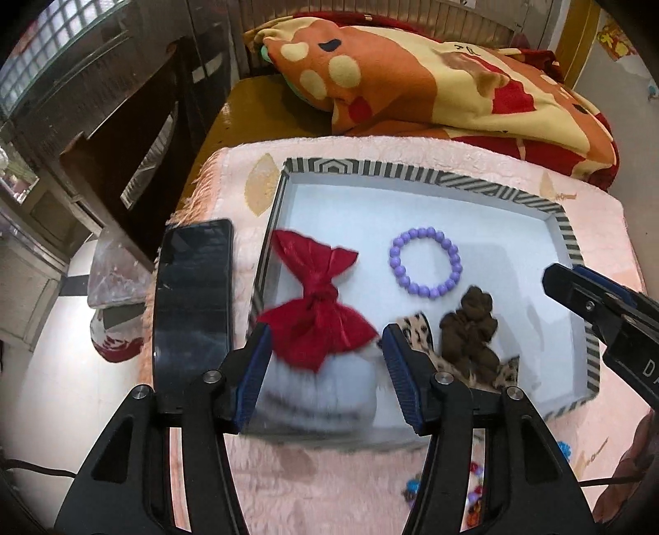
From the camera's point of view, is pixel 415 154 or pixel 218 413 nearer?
pixel 218 413

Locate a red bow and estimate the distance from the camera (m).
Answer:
[317,305], 0.163 m

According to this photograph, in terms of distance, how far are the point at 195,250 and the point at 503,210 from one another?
0.323 meters

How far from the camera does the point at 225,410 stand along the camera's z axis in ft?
0.213

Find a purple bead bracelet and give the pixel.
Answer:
(424, 264)

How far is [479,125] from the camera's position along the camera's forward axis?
0.229 meters

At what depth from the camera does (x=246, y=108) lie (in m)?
0.331

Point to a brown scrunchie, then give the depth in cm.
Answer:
(470, 329), 16.4 cm

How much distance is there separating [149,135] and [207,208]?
183 millimetres

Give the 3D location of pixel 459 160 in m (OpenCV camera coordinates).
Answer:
(0.147, -0.120, 0.236)

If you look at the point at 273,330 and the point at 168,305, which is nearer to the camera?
the point at 273,330

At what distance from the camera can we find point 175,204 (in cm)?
38.4

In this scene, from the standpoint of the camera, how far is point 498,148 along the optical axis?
0.252m

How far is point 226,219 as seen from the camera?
0.714ft

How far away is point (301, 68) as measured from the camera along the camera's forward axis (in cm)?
19.5

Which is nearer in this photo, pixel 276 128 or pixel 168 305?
pixel 168 305

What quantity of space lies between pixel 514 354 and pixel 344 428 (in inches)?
6.37

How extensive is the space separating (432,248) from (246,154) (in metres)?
0.207

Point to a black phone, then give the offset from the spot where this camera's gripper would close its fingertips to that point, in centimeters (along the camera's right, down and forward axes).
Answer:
(194, 296), offset (-10.8, -1.2, 5.8)

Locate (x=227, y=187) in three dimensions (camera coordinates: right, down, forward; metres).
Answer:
(-0.100, -0.083, 0.234)

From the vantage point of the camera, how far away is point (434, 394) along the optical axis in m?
0.072

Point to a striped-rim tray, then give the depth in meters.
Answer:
(412, 173), 0.215 meters
